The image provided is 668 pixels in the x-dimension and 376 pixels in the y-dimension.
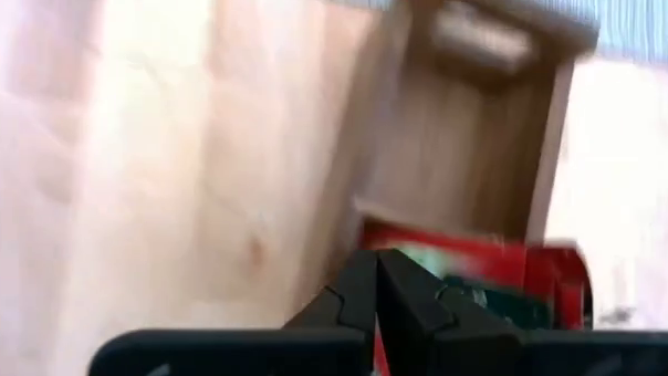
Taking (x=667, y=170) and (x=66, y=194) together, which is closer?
(x=66, y=194)

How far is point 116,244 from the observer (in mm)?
143

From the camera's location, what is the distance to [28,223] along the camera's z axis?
138mm

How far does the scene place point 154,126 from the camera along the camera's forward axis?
150 mm

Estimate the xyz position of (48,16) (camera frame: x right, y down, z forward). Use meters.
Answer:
(-0.115, -0.069, 0.145)

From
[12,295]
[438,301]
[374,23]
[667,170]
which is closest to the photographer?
[438,301]

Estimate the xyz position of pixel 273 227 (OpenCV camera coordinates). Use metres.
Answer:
(-0.026, 0.017, 0.156)

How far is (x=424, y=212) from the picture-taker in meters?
0.172

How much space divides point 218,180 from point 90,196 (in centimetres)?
5.0

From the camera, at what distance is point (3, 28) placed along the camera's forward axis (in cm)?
14.1

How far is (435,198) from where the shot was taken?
0.173 metres

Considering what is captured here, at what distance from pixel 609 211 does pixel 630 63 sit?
8.8 centimetres

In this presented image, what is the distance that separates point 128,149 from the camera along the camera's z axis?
14.7 centimetres

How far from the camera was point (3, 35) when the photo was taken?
141 mm

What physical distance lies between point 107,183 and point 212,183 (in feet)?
0.133

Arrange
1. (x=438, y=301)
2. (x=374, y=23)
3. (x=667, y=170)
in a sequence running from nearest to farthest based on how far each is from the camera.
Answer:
(x=438, y=301) < (x=374, y=23) < (x=667, y=170)

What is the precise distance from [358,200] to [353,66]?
0.063 metres

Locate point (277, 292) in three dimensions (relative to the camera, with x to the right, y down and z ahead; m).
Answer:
(-0.025, 0.045, 0.154)

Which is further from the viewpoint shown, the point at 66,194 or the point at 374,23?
the point at 374,23

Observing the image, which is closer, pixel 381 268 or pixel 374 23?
pixel 381 268

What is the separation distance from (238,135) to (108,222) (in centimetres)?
6.3

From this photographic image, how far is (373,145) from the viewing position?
16.8cm

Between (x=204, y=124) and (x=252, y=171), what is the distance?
0.094ft
